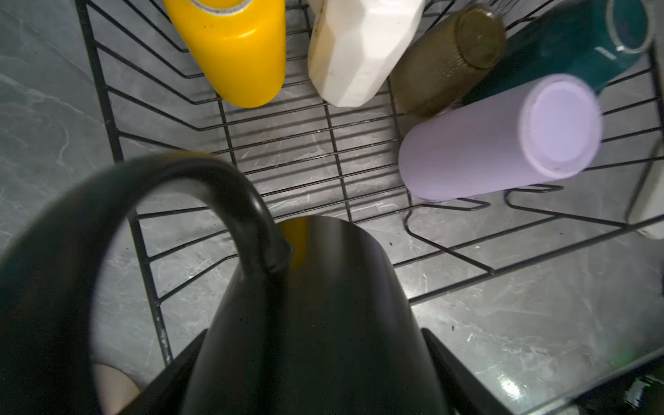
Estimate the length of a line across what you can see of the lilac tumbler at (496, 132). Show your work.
Real size ~ 6.3 cm
Endpoints: (485, 99), (516, 186)
Apparent size = sqrt((516 - 485)**2 + (186 - 99)**2) = 92 px
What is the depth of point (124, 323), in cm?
25.1
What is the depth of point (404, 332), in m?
0.064
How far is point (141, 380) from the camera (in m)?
0.254
